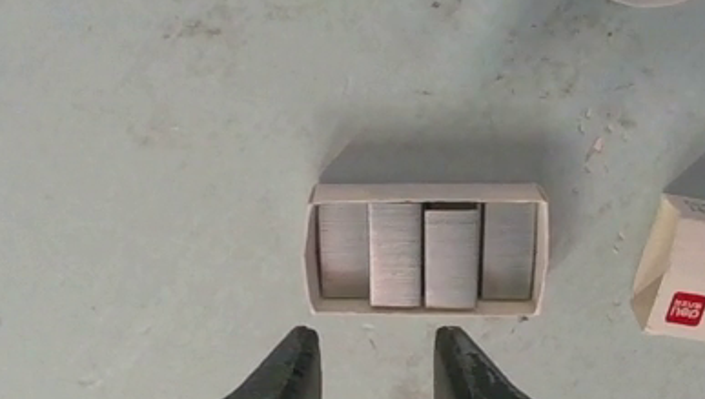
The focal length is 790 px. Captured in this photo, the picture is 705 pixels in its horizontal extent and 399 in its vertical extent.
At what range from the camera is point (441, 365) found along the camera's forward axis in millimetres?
122

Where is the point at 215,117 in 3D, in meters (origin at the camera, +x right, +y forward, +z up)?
(-0.032, 0.190, 0.019)

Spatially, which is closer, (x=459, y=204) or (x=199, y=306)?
(x=459, y=204)

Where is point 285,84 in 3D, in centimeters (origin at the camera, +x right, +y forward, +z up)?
(-1.5, 18.6, 2.6)

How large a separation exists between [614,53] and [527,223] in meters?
0.043

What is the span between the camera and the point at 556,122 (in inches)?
7.30

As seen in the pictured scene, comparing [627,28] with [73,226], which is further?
[73,226]

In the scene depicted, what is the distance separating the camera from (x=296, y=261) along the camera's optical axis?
20.0cm

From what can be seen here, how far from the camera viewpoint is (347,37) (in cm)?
18.2

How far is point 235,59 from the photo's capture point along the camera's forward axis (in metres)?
0.185

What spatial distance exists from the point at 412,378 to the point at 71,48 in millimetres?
119

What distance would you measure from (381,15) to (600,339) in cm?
10.1

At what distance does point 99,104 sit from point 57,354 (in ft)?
0.235

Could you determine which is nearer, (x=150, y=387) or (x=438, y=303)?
(x=438, y=303)

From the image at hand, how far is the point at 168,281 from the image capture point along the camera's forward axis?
20.4 cm

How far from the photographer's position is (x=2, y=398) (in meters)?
0.219

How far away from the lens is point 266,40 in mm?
183

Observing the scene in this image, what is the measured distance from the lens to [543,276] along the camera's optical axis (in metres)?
0.181

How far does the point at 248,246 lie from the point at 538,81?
0.268ft

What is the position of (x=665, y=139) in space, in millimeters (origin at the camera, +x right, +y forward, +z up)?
(75, 185, 14)

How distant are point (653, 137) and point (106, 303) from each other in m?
0.144
